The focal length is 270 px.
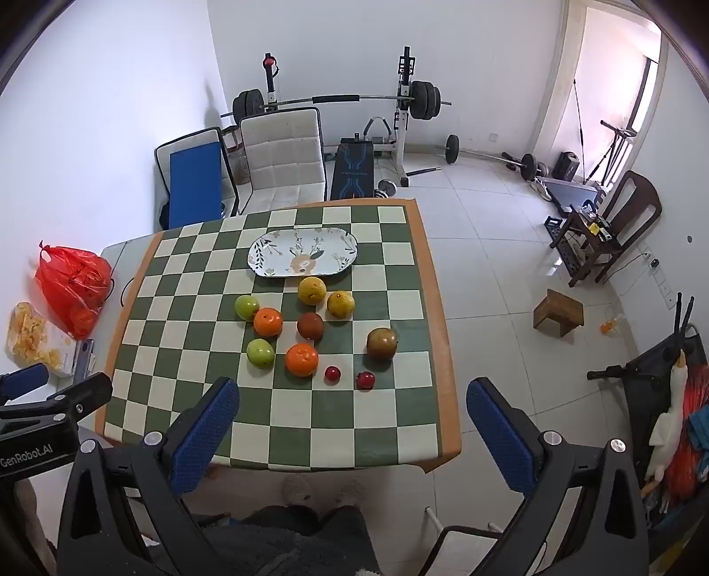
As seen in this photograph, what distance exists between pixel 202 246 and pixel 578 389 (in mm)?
1933

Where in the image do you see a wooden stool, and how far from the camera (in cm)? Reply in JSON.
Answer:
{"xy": [557, 313], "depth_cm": 117.2}

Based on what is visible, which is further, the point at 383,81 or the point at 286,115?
the point at 383,81

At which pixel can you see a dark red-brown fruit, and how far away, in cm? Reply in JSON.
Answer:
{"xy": [310, 326], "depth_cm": 52.8}

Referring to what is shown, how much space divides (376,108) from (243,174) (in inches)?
51.30

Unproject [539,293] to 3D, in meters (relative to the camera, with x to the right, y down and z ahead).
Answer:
(1.215, -0.044, 1.466)

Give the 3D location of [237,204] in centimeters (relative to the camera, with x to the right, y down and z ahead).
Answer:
(-62.3, -52.3, 133.4)

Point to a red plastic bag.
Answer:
(73, 284)

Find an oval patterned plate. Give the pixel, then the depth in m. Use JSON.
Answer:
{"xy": [270, 253], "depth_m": 0.678}

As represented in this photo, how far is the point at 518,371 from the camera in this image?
3.971 feet

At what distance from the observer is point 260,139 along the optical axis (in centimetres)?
112.2

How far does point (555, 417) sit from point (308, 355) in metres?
1.39

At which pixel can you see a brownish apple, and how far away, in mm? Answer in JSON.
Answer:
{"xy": [382, 342], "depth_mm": 500}

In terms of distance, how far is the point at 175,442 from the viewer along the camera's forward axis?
6.7 cm

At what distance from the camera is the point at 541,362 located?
122.6 cm

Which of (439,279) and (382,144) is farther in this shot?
(382,144)

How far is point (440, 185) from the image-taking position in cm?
203.4

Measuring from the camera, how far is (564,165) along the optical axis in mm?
2066

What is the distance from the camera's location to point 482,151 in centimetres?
229.0

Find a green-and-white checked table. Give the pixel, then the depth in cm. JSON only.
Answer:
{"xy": [169, 284], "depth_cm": 64.8}

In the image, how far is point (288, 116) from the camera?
3.440ft

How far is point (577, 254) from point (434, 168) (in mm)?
1463

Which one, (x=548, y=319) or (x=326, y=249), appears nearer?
(x=326, y=249)
